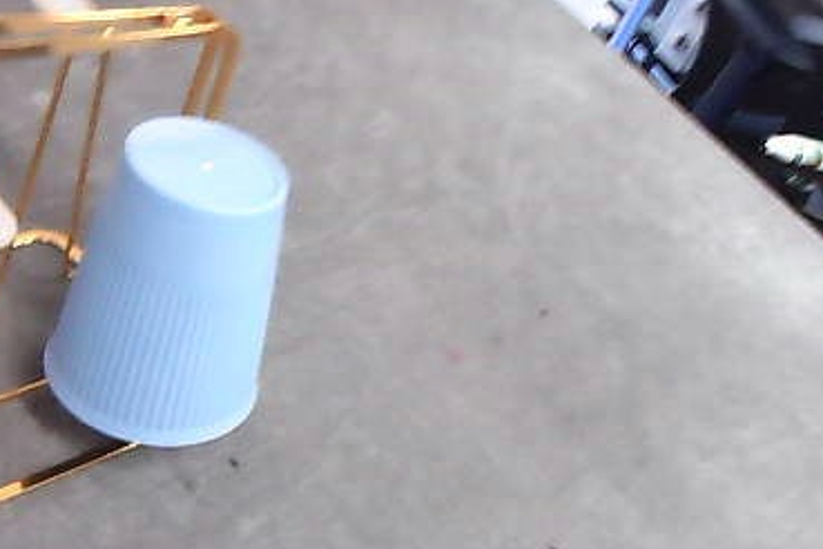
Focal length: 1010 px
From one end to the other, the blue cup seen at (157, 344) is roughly 13 centimeters.
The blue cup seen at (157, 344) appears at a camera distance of 37 centimeters.
